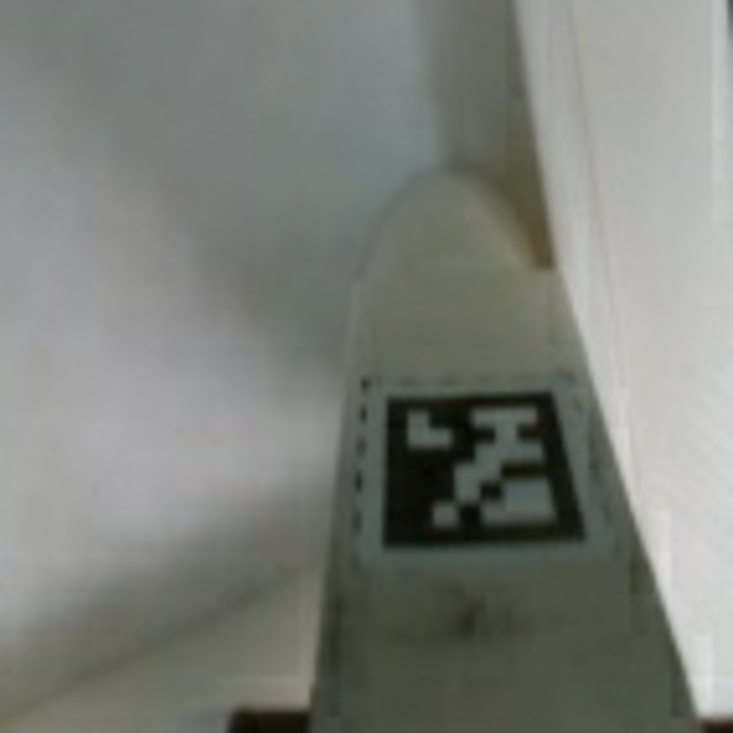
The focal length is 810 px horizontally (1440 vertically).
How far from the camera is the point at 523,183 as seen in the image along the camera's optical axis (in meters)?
0.14

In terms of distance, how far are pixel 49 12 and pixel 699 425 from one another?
0.11 metres

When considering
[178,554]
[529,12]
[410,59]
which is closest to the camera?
[529,12]

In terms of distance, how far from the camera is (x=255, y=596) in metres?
0.16

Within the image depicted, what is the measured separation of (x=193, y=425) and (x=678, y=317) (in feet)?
0.29

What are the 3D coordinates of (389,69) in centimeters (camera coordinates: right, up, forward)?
(0.4, 2.9, 13.9)

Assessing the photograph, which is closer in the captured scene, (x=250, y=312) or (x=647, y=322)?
(x=647, y=322)

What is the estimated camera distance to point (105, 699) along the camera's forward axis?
6.49 inches

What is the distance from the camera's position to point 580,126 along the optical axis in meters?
0.11

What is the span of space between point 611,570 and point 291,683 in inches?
3.31

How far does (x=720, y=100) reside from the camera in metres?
0.11

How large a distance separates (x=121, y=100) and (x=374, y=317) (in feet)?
0.21

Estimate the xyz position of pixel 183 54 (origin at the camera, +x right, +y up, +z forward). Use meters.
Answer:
(-0.031, 0.030, 0.141)

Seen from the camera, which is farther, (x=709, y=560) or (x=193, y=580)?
(x=193, y=580)

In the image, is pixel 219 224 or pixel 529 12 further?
pixel 219 224

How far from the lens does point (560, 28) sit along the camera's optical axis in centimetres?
11.1

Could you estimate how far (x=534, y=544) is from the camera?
73mm

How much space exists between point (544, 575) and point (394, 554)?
0.52 inches

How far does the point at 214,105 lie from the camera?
0.14 m

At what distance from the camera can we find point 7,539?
0.542ft

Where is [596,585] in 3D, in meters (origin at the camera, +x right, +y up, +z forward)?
(0.020, -0.011, 0.069)

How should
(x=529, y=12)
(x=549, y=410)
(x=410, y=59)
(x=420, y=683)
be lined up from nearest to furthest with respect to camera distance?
(x=420, y=683) < (x=549, y=410) < (x=529, y=12) < (x=410, y=59)

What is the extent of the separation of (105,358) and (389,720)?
107mm
